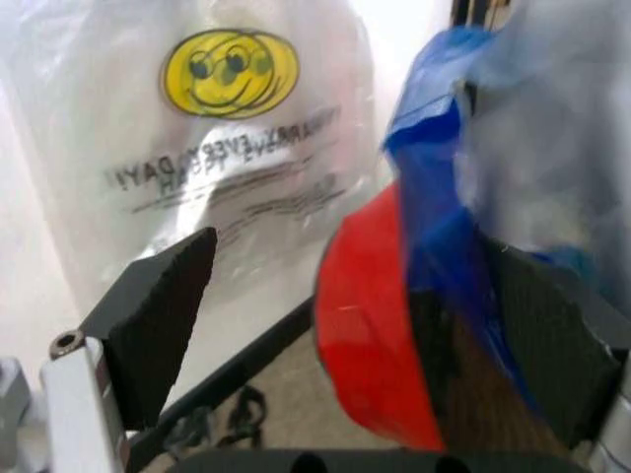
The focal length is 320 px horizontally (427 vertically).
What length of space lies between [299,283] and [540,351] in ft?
1.529

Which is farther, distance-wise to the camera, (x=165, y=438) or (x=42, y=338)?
(x=165, y=438)

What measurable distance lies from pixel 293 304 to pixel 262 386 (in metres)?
0.113

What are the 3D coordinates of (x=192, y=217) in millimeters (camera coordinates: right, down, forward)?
(-125, -14, 329)

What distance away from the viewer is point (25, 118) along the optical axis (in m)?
0.230

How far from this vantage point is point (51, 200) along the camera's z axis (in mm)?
254

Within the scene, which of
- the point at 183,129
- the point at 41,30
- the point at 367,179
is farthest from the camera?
the point at 367,179

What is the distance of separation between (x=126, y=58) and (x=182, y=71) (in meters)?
0.049

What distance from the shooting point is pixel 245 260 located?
377 millimetres

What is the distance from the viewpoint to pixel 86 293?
288 millimetres

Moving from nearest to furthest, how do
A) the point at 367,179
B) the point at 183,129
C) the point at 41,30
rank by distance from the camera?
the point at 41,30, the point at 183,129, the point at 367,179

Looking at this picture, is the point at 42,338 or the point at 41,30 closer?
the point at 41,30

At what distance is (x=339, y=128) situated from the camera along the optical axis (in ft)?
1.284

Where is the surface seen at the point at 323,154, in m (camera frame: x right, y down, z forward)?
(0.011, -0.074, 0.389)

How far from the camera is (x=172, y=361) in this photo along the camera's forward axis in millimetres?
95

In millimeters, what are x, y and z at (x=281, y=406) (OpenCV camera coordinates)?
(-52, 200, 500)

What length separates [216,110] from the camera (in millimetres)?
322

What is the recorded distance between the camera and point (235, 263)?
37.1 cm

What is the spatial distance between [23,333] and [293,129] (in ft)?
0.995

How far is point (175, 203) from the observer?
31.9cm

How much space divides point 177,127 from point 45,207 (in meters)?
0.117

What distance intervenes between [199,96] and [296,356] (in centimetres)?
37.2
